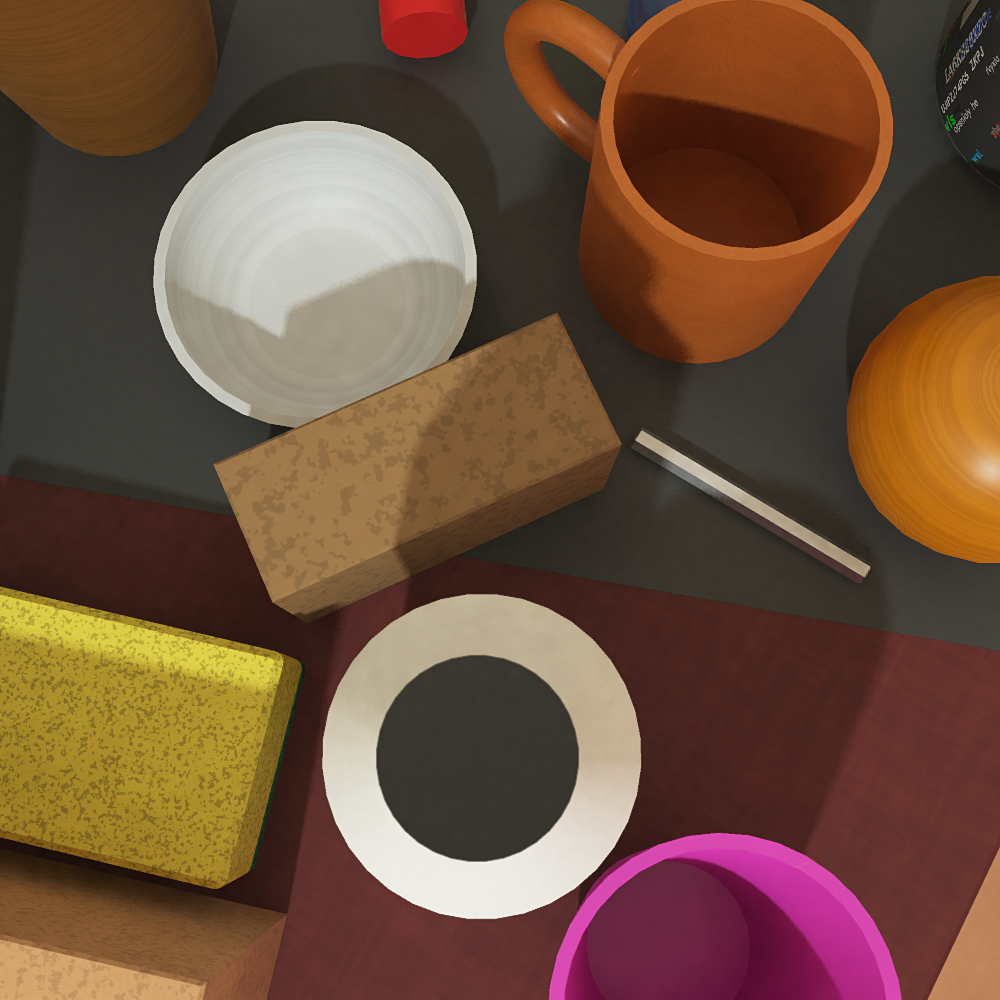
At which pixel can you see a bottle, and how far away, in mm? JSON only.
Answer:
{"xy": [481, 756], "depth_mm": 189}

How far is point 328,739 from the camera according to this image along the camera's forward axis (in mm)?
236

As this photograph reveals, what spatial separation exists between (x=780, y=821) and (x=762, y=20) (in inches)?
8.10

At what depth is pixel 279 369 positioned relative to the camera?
14.30 inches

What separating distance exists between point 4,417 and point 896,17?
0.950 feet

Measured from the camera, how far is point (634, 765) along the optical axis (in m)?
0.23

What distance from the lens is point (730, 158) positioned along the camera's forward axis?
37.6 cm

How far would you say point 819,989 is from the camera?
0.29 m

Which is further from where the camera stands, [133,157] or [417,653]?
[133,157]

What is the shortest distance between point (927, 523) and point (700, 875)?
0.11m

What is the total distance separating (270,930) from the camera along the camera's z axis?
0.32m

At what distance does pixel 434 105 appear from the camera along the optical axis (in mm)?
383

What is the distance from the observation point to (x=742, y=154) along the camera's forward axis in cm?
37.3

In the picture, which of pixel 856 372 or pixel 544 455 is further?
pixel 856 372

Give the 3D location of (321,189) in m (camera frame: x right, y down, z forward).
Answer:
(-0.051, -0.089, 0.367)

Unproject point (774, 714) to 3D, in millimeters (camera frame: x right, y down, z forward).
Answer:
(75, 59, 351)

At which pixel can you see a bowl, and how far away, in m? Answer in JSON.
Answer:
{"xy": [313, 270], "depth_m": 0.370}

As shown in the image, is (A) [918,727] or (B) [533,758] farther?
(A) [918,727]

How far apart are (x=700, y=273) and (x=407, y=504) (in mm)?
88
